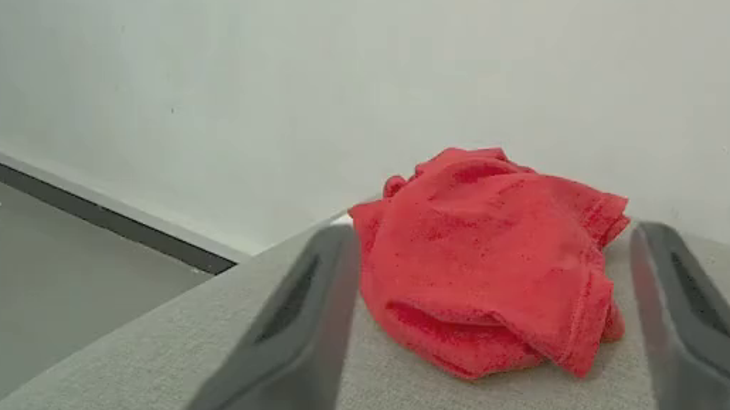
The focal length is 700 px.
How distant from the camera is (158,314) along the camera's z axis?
47.7 cm

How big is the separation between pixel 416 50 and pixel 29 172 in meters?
0.99

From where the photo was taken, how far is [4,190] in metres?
1.63

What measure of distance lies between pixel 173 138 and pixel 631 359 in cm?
89.5

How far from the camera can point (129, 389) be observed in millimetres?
399

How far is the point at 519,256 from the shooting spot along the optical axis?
387mm

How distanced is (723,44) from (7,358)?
1.03 meters

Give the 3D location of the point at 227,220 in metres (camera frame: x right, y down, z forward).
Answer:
(-0.203, 0.022, 1.134)

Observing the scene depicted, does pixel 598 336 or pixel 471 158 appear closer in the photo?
pixel 598 336

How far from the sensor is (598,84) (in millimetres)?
675

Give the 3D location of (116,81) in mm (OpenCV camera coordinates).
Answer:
(-374, -192, 1160)

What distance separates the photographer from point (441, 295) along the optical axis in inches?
13.93

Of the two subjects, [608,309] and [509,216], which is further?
[509,216]

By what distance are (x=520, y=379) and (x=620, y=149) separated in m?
0.40

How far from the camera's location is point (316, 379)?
0.09 m

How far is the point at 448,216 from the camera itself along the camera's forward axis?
39.8cm

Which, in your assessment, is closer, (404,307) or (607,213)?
(404,307)
